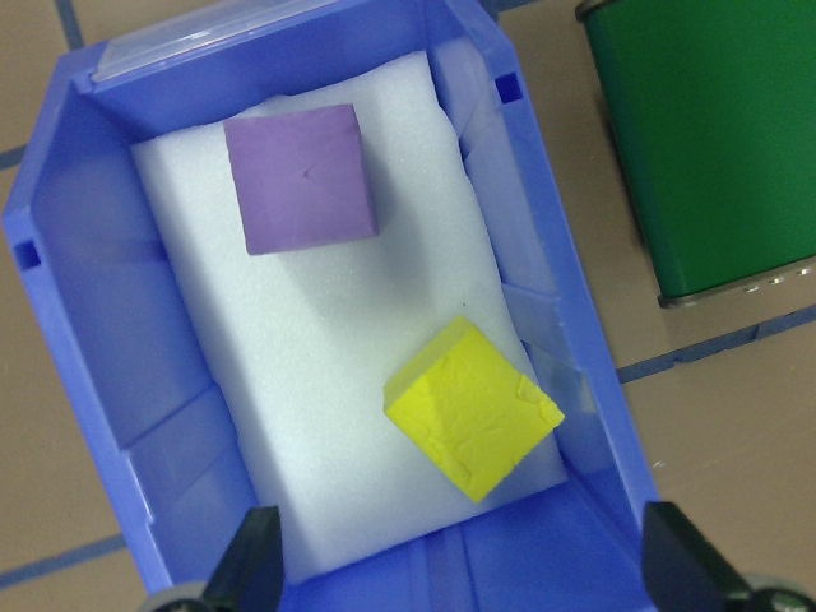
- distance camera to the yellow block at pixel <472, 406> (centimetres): 27.1
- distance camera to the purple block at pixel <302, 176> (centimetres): 26.3
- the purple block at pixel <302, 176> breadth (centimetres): 5.7
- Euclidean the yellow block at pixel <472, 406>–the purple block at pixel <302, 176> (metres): 0.129
